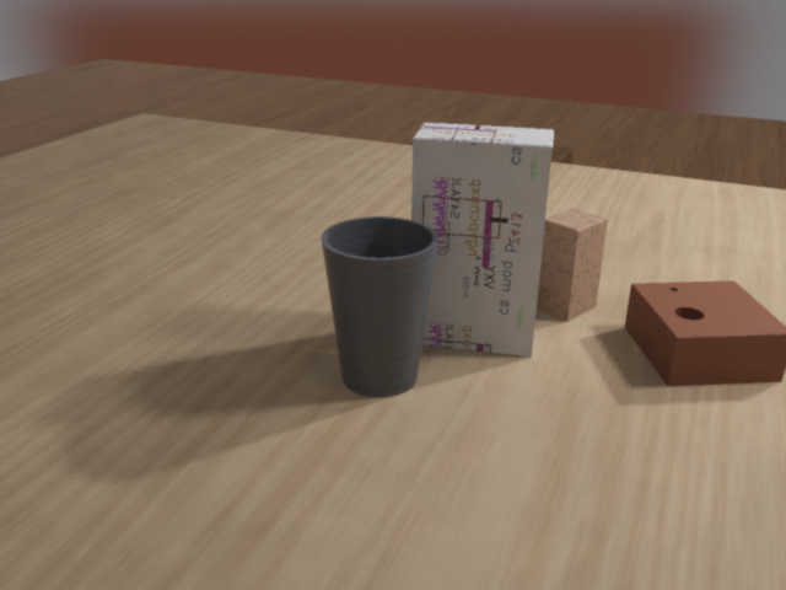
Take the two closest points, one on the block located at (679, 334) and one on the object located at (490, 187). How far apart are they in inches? 3 inches
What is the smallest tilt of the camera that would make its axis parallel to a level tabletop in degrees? 26 degrees
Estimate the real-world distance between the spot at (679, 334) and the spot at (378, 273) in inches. 8 inches
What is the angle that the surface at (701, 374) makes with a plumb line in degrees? 0 degrees
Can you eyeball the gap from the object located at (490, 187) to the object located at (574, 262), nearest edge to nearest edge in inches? 1 inch
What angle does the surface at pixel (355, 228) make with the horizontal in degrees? 83 degrees
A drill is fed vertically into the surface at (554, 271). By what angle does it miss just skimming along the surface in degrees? 0 degrees
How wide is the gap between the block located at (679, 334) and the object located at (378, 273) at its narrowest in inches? 6 inches
